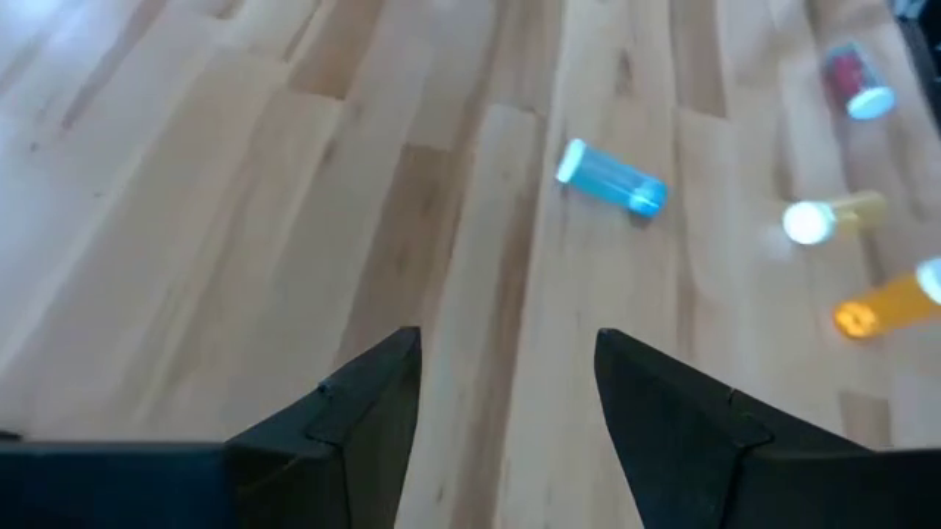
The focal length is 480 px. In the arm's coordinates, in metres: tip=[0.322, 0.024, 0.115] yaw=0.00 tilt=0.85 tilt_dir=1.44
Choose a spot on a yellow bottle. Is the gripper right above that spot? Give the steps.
Yellow bottle: pixel (903, 303)
Spot straight below the gripper: (455, 439)
Offset right in the image ≈ 0.233 m
Offset up in the image ≈ 0.068 m
Image right, in the arm's axes = (cos(yaw), sin(yaw)) = (cos(0.00), sin(0.00)) = (1.000, 0.000)
Image up, in the arm's axes = (-sin(yaw), cos(yaw)) = (0.000, 1.000)
Move = offset right * image right + offset up * image up = 0.233 * (1.000, 0.000) + 0.068 * (0.000, 1.000) = (0.233, 0.068) m
New position = tip + move = (0.322, 0.024) + (0.233, 0.068) = (0.555, 0.092) m
Distance to move = sqrt(0.233^2 + 0.068^2) = 0.243 m
Lined up (within 0.02 m)? 0.243 >= 0.02, so no
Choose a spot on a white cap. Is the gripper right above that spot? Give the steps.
White cap: pixel (809, 221)
Spot straight below the gripper: (455, 439)
Offset right in the image ≈ 0.218 m
Offset up in the image ≈ 0.132 m
Image right, in the arm's axes = (cos(yaw), sin(yaw)) = (cos(0.00), sin(0.00)) = (1.000, 0.000)
Image up, in the arm's axes = (-sin(yaw), cos(yaw)) = (0.000, 1.000)
Move = offset right * image right + offset up * image up = 0.218 * (1.000, 0.000) + 0.132 * (0.000, 1.000) = (0.218, 0.132) m
New position = tip + move = (0.322, 0.024) + (0.218, 0.132) = (0.540, 0.156) m
Distance to move = sqrt(0.218^2 + 0.132^2) = 0.255 m
Lined up (within 0.02 m)? 0.255 >= 0.02, so no
